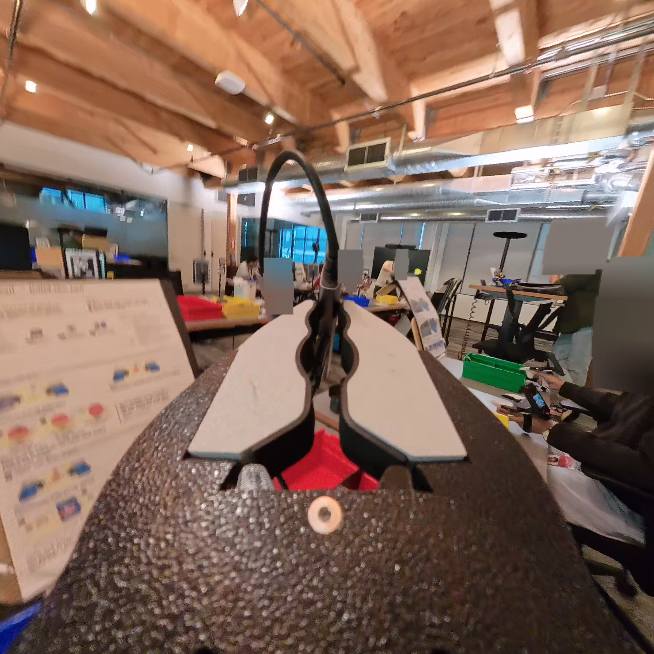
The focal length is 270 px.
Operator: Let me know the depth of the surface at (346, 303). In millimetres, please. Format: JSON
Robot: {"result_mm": 123}
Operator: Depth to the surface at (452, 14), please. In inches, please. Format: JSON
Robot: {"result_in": 93.1}
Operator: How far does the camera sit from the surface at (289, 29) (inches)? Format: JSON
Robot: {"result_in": 103.2}
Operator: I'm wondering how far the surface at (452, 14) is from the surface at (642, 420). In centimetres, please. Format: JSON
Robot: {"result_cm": 334.8}
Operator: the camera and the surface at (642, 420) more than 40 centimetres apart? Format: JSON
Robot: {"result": true}
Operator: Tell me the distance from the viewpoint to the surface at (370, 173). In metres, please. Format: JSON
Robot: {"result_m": 3.970}
